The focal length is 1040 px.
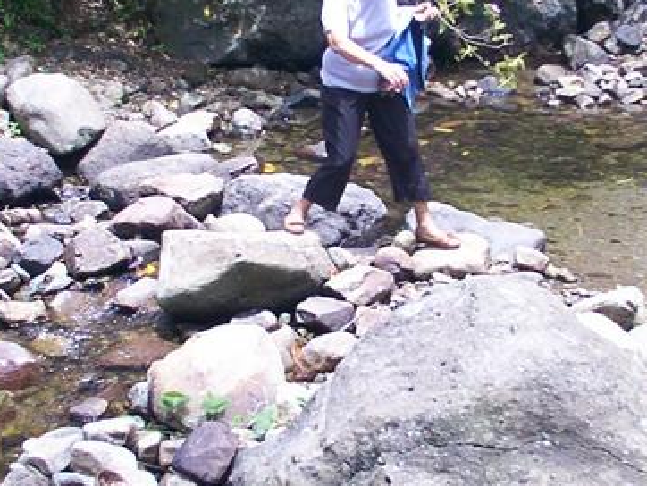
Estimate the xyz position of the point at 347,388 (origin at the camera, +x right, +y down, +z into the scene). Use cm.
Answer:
(7, 43, 314)

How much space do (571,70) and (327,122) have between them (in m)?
5.64

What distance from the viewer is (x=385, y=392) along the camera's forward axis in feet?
9.90

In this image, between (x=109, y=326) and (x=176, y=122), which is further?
(x=176, y=122)

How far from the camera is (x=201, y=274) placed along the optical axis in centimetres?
475

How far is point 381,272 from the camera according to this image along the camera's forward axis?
5.19 m

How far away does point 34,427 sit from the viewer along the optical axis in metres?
4.18

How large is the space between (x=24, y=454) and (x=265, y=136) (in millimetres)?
4578

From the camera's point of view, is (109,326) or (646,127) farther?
(646,127)

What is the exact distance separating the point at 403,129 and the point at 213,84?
3.91 metres

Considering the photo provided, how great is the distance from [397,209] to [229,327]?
2.48 metres

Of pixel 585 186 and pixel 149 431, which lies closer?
pixel 149 431

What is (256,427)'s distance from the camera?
145 inches

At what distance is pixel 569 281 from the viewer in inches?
214

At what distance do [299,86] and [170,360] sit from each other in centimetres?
545

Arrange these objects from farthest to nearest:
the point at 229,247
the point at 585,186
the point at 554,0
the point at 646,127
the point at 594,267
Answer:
the point at 554,0, the point at 646,127, the point at 585,186, the point at 594,267, the point at 229,247

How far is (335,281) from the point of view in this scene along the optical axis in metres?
5.11

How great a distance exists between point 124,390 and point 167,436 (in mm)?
653

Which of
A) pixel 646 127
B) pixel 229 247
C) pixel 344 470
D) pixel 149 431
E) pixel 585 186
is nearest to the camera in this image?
pixel 344 470

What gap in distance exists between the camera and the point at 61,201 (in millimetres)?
6617

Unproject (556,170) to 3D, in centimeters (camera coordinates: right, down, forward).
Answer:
(166, -52, 737)

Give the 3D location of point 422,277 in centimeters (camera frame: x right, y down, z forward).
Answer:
(51, 18, 540)

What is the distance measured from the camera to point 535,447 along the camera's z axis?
9.27 ft
